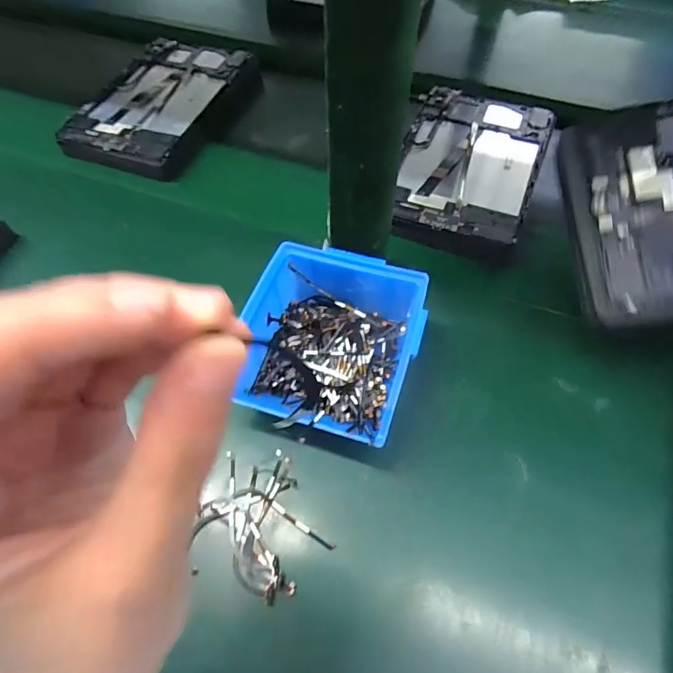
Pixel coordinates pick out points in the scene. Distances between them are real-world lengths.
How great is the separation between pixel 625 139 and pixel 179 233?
0.394 m

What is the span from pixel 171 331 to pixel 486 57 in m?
0.945

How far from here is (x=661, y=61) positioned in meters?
0.733

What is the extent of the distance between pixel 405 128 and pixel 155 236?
1.002ft

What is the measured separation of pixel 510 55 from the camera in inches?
31.45

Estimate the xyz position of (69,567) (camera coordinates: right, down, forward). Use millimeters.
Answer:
(-52, 45, 86)

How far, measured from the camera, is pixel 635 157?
297 millimetres

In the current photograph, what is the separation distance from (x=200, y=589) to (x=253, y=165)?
0.457m

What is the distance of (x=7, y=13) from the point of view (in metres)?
1.064

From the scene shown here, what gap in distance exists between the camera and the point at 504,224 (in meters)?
0.425

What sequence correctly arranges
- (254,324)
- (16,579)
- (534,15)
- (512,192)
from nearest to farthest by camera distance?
(16,579) < (254,324) < (512,192) < (534,15)

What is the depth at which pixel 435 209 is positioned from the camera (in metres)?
0.437

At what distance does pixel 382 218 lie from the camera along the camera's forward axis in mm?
346

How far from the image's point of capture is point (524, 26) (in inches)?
30.19

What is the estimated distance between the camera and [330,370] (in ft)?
1.112

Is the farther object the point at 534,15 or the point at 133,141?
the point at 534,15

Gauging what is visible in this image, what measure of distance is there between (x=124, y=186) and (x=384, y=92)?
336mm

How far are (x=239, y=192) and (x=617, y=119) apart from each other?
37.2 centimetres

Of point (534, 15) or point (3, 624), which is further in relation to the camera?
point (534, 15)

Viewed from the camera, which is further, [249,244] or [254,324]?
[249,244]

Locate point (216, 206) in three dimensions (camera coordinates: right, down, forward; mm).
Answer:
(-134, -145, 490)

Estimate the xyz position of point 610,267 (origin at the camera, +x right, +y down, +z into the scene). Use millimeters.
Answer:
(176, -44, 281)

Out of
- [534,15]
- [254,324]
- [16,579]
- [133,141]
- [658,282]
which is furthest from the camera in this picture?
[534,15]
